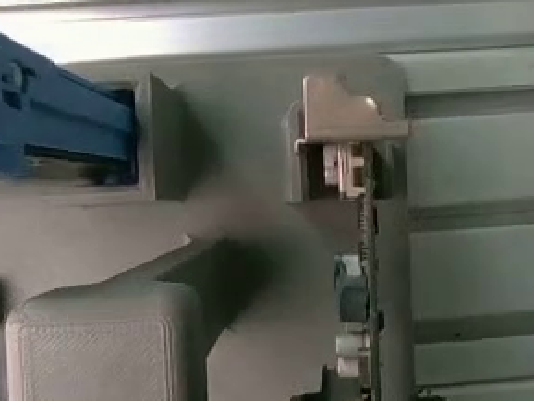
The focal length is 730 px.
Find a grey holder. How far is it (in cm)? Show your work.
Pixel: (106, 359)
Endpoints: (8, 370), (205, 358)
Size in the image = √((205 − 8)² + (370 − 358)²) = 197 px
True size ≈ 3.0 cm
Depth = focal length × true size ÷ size in the image = 730 × 3.0 ÷ 197 = 11.1 cm
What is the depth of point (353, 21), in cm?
25.6
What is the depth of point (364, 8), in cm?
25.6
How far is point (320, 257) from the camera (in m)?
0.25
